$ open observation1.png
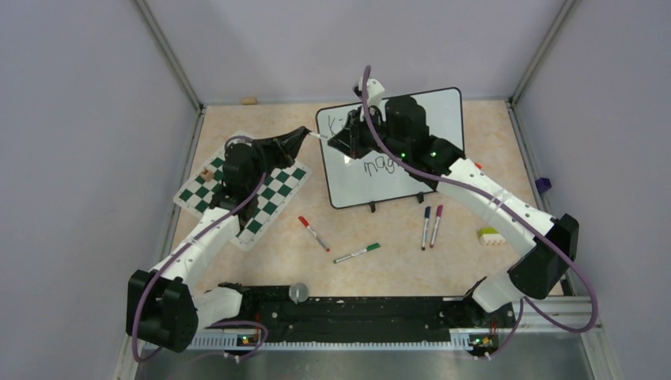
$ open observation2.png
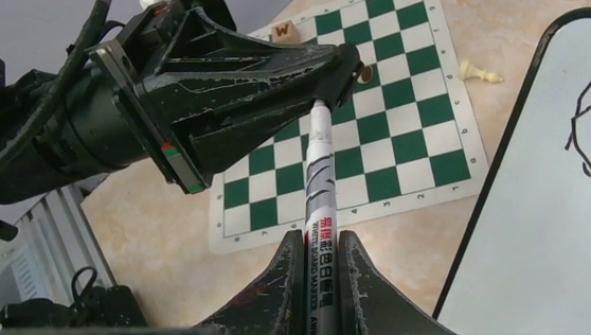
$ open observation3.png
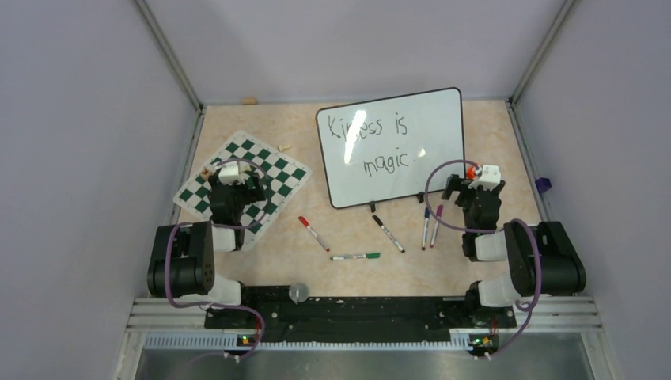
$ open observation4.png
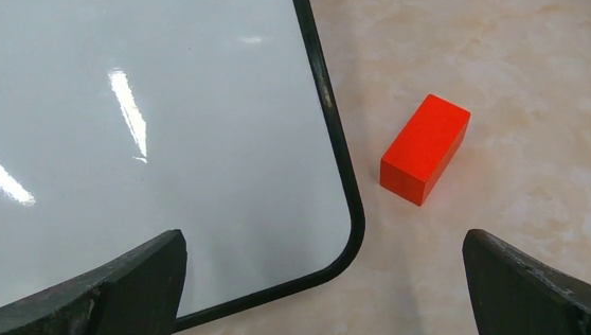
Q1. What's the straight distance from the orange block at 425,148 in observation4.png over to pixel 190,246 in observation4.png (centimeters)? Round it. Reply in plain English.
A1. Looks like 12 cm.

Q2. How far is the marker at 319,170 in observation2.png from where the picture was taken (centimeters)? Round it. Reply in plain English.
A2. I'd estimate 15 cm.

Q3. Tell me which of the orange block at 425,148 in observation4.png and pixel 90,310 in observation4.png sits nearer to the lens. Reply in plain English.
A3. Pixel 90,310 in observation4.png is closer.

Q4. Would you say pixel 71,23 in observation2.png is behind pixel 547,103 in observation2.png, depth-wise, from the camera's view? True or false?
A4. True.

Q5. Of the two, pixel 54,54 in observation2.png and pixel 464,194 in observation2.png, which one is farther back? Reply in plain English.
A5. It's pixel 54,54 in observation2.png.

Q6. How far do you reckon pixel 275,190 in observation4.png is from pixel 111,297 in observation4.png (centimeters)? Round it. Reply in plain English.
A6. About 9 cm apart.

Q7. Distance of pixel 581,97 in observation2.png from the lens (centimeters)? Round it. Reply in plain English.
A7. The depth is 25 cm.

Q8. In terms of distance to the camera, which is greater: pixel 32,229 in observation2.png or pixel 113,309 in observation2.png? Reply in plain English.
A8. The more distant is pixel 32,229 in observation2.png.

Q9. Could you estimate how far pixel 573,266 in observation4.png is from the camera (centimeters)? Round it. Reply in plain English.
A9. It's roughly 20 cm from the lens.

